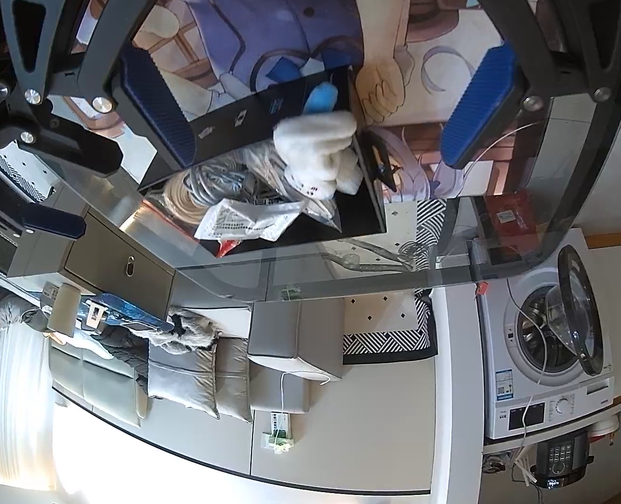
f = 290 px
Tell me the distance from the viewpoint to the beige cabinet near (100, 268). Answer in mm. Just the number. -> 643
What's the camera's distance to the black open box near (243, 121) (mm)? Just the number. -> 187
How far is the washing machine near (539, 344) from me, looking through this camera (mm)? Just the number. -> 812
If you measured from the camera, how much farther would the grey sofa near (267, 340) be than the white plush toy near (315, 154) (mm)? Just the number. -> 794
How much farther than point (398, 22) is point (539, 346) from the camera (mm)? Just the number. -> 663
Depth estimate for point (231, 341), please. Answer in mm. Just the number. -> 1461
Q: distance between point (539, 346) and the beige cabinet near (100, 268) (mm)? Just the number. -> 1470
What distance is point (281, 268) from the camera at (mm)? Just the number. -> 531
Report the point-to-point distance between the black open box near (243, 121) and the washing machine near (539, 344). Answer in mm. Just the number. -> 1187
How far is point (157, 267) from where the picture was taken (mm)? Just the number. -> 859
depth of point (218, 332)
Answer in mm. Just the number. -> 1356
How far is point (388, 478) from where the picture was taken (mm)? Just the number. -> 1169
